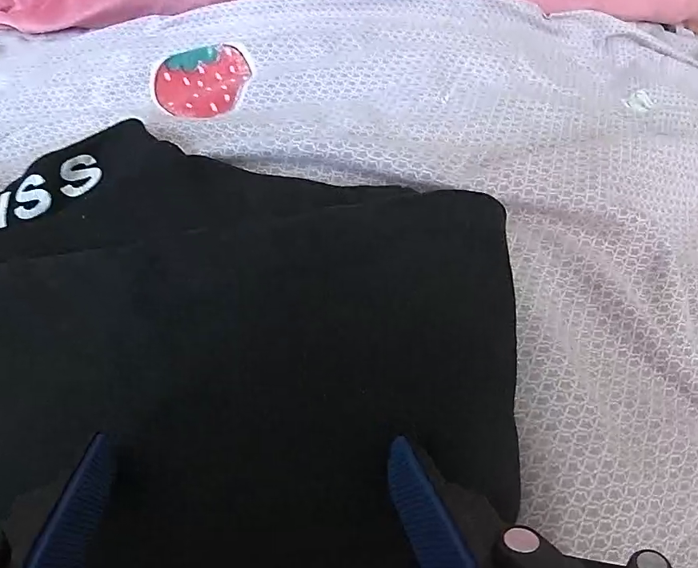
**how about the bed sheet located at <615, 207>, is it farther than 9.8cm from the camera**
yes

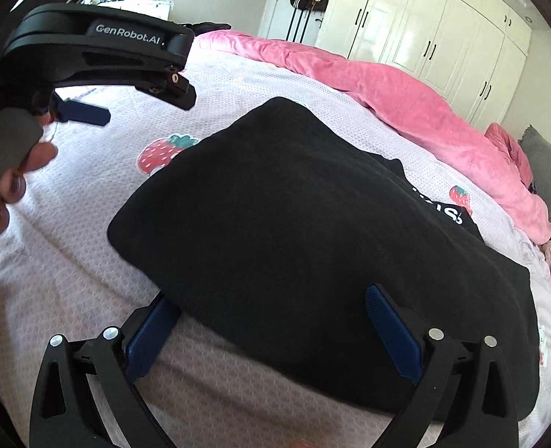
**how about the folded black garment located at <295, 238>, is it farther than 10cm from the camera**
yes

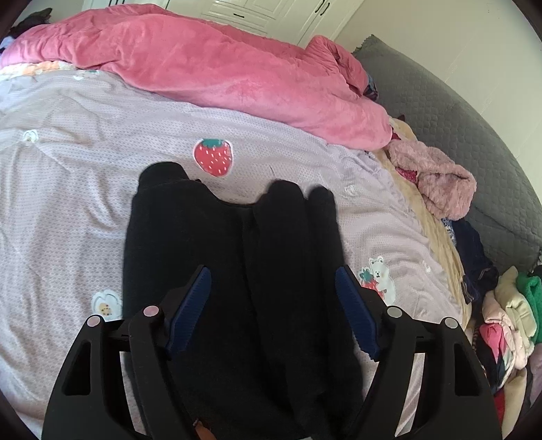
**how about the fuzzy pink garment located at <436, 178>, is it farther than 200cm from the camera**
no

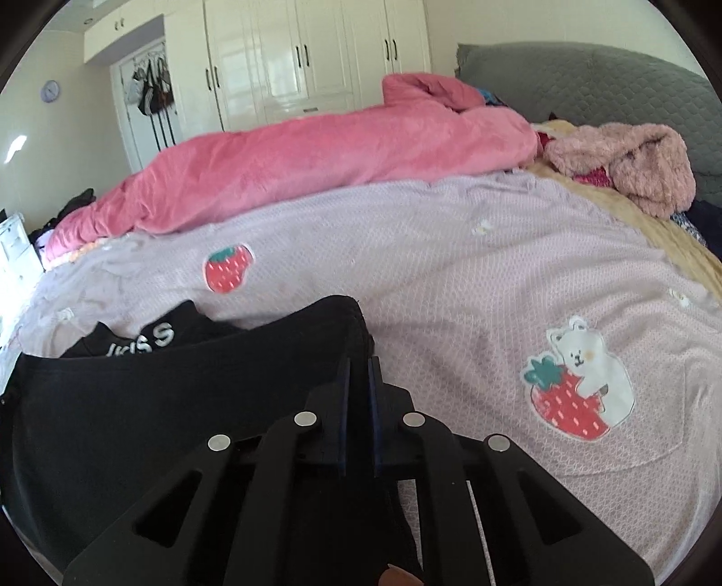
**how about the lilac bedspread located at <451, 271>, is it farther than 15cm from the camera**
yes

